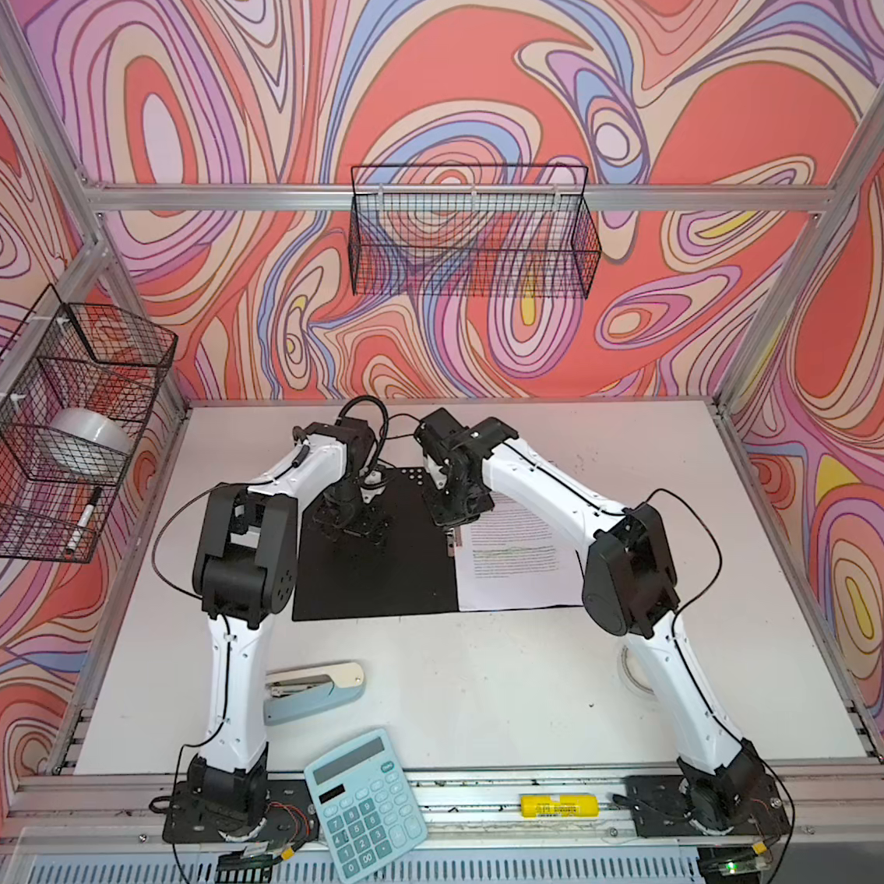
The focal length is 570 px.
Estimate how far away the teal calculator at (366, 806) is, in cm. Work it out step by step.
Edge pixels: (322, 823), (411, 789)
Actual size ~ 11.7 cm
Size in the image = sqrt((411 - 322)**2 + (823 - 789)**2) = 95 px
Distance from the camera = focal length * actual size / size in the image = 570 * 11.7 / 95 = 70.2 cm
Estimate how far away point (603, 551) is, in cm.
58.4
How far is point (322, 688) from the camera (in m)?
0.818
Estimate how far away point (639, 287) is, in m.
1.079
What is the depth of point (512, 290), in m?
1.094
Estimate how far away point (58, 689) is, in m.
0.855
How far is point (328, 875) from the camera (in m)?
0.706
